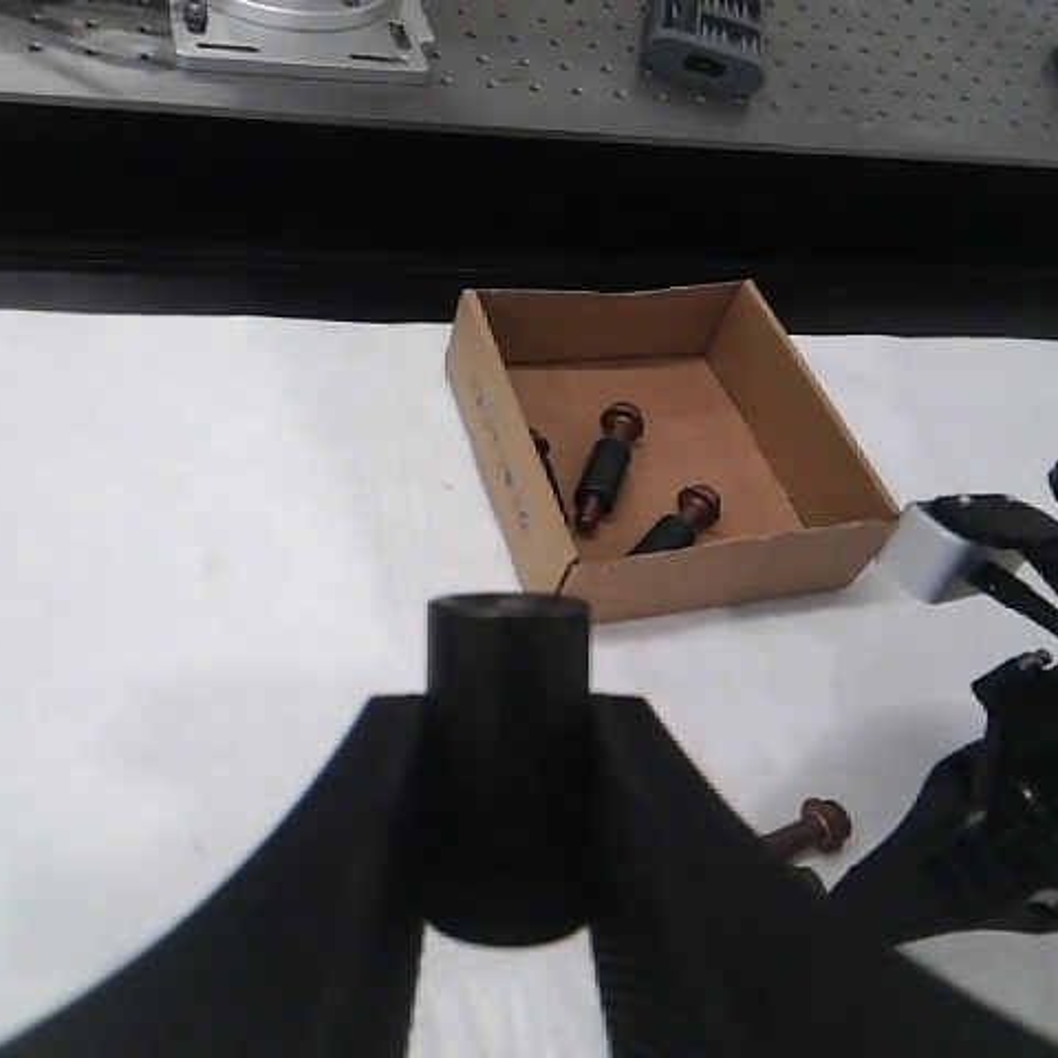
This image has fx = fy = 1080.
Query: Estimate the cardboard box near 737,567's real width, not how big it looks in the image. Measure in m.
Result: About 0.158 meters.
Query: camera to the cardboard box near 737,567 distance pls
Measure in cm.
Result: It's about 42.9 centimeters away.
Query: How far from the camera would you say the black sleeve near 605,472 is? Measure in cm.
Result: I'd estimate 46.5 centimeters.
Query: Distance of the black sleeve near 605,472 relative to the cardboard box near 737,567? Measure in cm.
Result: That's roughly 7.1 centimeters.
